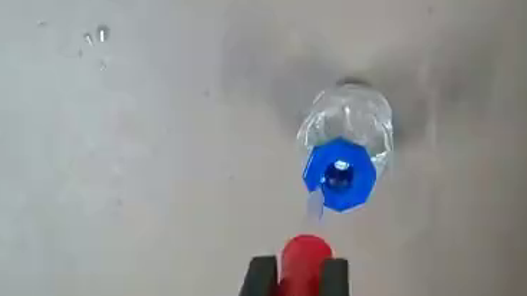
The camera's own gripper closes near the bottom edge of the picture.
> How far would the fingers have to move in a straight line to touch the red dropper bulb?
From the fingertips, the distance to the red dropper bulb comes to 1.3 cm.
